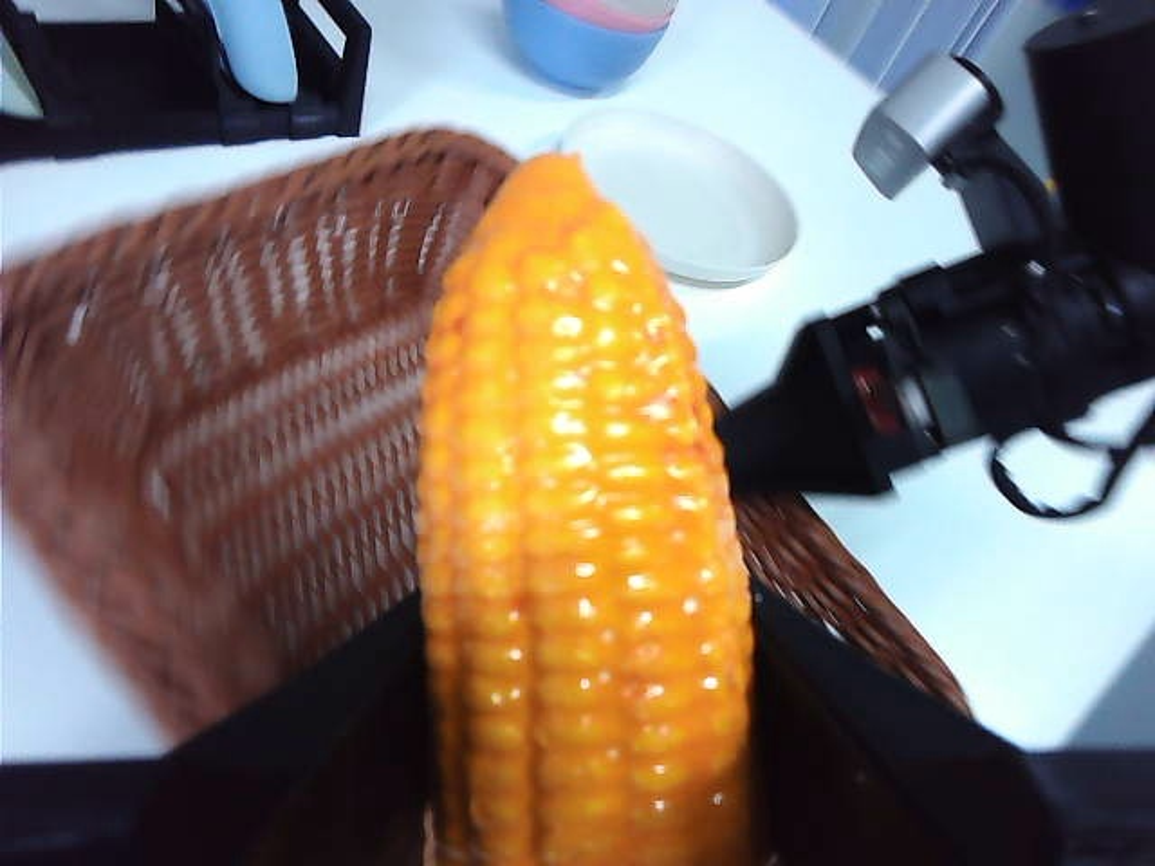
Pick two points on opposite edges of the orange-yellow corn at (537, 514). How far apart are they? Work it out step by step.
Actual size ≈ 4.0 cm
Opposite edges: (419, 521), (731, 505)
Apparent size = √((731 − 419)² + (521 − 505)²) = 312 px
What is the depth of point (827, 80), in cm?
94.0
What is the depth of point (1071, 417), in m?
0.268
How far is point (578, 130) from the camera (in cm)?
65.4
